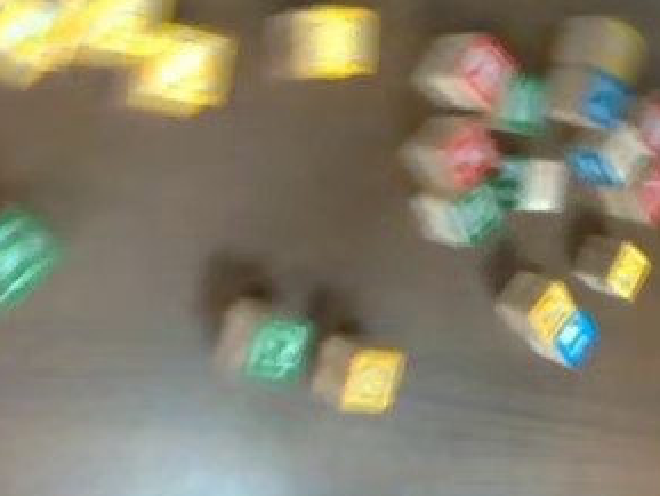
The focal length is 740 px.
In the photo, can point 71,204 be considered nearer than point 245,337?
Yes

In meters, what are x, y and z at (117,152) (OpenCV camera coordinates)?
(-0.097, -0.044, 0.333)

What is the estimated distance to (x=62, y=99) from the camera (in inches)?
12.39

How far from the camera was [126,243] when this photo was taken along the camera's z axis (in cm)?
34.5

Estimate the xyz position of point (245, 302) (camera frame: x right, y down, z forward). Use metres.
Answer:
(-0.044, 0.028, 0.386)

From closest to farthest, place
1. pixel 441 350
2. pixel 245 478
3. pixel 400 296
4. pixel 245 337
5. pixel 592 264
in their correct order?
pixel 245 337 < pixel 245 478 < pixel 400 296 < pixel 441 350 < pixel 592 264

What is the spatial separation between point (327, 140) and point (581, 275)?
22.7 centimetres

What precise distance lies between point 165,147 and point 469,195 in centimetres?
16.9

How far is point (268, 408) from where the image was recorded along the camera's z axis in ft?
1.337

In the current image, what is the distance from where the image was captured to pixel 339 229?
40.8 centimetres

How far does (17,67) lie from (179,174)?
0.308ft

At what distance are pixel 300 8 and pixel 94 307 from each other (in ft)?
0.579

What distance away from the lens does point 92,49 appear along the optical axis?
0.311 m

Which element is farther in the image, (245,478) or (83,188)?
(245,478)

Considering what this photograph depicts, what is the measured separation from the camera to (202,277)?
36.9 centimetres

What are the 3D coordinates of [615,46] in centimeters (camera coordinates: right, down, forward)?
(17.3, -12.3, 45.0)

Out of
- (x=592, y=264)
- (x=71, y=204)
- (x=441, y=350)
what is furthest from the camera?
(x=592, y=264)

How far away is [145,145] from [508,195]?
214 millimetres

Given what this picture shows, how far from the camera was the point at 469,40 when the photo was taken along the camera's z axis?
1.295 feet

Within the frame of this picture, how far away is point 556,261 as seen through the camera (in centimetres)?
50.9

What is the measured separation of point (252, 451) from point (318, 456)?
4.5 centimetres

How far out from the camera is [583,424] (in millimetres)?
563

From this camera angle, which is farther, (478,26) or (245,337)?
(478,26)
